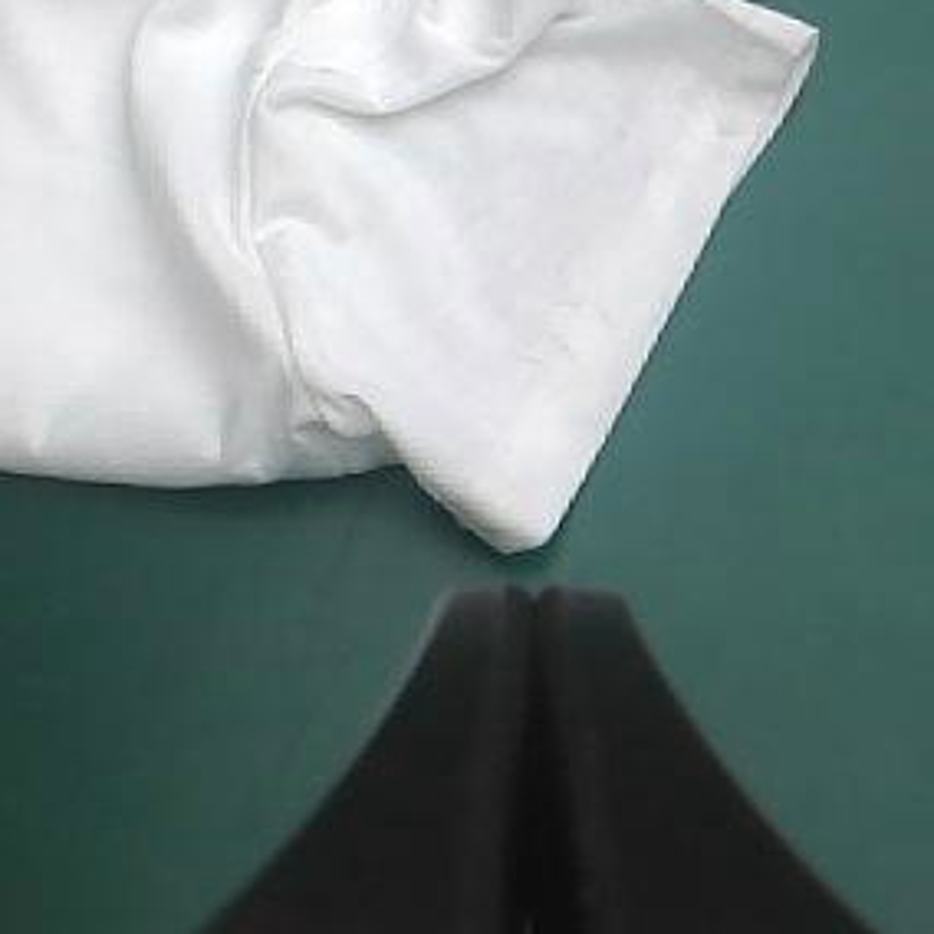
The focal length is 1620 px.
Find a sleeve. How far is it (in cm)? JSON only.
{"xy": [511, 133], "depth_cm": 47.2}
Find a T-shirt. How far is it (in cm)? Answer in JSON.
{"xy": [24, 57], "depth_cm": 47.8}
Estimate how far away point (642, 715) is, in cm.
9.8
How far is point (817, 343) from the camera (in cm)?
44.8
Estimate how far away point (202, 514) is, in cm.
42.6
